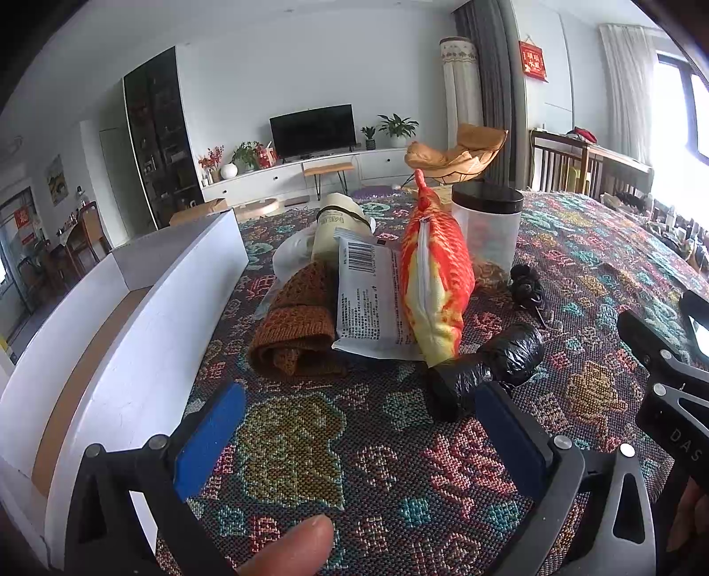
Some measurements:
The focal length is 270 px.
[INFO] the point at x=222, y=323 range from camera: 311 mm
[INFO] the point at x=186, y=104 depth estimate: 1877 mm
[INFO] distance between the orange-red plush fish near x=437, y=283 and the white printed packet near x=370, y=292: 62 mm
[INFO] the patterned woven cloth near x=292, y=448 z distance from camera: 182 mm
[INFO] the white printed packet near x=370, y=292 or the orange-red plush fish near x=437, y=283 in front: the orange-red plush fish
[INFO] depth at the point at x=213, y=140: 2300 mm
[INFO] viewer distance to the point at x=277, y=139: 2402 mm
